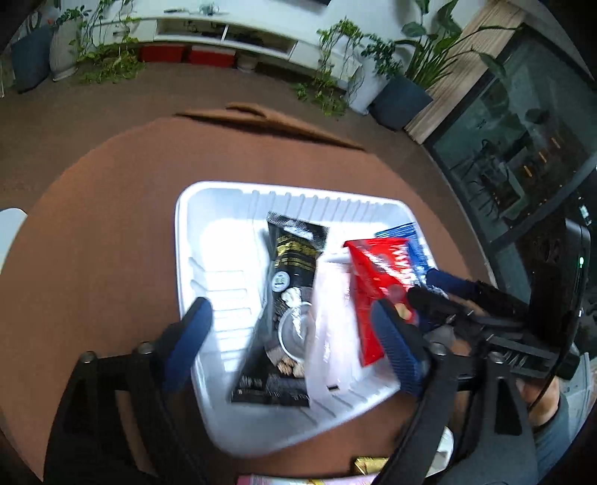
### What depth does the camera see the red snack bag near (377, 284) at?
about 187mm

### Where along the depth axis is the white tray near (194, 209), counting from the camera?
about 178mm

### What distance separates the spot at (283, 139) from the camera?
about 310mm

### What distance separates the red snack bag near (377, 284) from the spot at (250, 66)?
about 1820mm

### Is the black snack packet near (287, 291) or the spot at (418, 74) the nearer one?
the black snack packet near (287, 291)

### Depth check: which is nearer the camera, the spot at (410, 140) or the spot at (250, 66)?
the spot at (250, 66)

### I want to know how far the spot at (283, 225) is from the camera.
about 203mm

